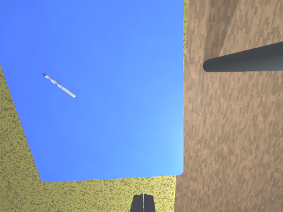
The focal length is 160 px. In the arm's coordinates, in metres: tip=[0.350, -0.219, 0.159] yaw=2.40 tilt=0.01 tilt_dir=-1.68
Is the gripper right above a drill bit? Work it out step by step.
Drill bit: at (61, 87)
Where the gripper would land: (147, 123)
Error right in the picture ≈ -0.158 m
Error up in the picture ≈ 0.068 m
Picture right, in the arm's axes = (cos(yaw), sin(yaw)) = (cos(2.40), sin(2.40)) = (-0.737, 0.675)
Picture up, in the arm's axes = (-sin(yaw), cos(yaw)) = (-0.675, -0.737)
Move = error right × picture right + error up × picture up = -0.158 × (-0.737, 0.675) + 0.068 × (-0.675, -0.737) = (0.071, -0.157) m
New position = tip + move = (0.350, -0.219) + (0.071, -0.157) = (0.421, -0.376) m
Distance to move = √(0.071² + (-0.157)²) = 0.172 m
Lined up (within 0.02 m)? 0.172 ≥ 0.02, so no
